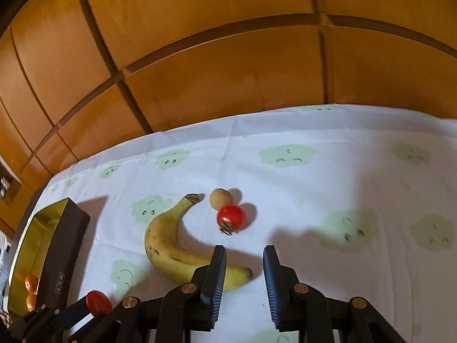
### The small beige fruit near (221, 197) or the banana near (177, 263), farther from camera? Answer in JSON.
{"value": "small beige fruit"}

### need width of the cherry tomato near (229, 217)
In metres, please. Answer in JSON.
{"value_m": 0.027}

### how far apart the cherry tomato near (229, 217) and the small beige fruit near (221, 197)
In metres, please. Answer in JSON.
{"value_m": 0.029}

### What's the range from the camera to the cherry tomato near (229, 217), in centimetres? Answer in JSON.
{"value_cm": 17.9}

